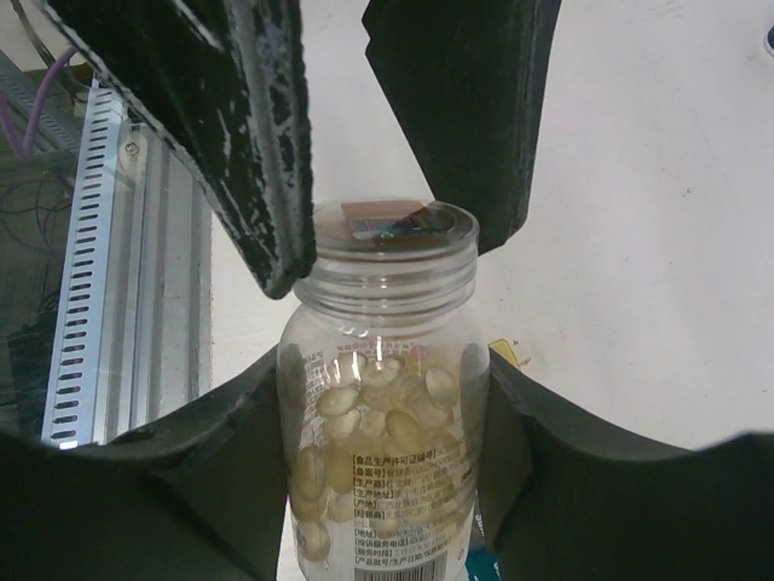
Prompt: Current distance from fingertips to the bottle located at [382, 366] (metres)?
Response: Around 0.055 m, I'd say.

